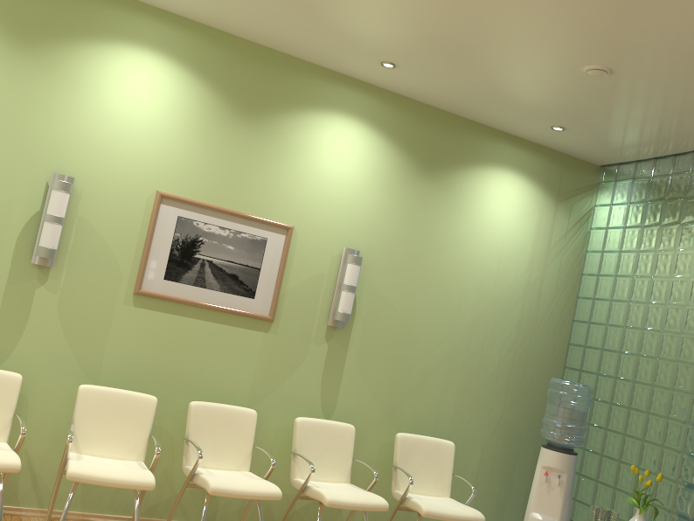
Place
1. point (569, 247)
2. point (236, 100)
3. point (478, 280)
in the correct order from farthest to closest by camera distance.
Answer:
point (569, 247)
point (478, 280)
point (236, 100)

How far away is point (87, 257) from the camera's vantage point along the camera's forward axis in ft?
16.0

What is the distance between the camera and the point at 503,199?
6.31 meters

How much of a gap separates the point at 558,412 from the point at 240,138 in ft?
9.59

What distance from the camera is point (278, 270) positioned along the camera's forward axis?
17.9 ft

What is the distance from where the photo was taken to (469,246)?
20.2 feet

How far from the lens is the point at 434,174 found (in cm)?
602

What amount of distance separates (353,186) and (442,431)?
2040mm

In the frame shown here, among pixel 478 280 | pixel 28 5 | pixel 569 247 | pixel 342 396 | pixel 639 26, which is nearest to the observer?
pixel 639 26

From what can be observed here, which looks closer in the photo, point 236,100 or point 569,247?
point 236,100

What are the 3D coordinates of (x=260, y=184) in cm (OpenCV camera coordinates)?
(-61, -53, 539)

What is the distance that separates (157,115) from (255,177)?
0.78 metres

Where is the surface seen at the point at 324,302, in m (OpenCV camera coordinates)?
(-0.16, 0.31, 5.62)

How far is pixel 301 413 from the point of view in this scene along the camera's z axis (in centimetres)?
556

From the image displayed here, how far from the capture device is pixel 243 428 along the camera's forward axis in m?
5.18

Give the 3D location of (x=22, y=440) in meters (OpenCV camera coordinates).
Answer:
(-1.82, 1.01, 4.28)

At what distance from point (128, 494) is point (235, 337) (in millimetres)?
1233

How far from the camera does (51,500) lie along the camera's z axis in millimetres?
4534

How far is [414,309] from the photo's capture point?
5.96 m

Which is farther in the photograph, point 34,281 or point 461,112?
point 461,112

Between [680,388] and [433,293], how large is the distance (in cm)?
184

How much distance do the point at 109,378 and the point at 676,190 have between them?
4.31 meters

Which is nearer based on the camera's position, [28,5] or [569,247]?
[28,5]
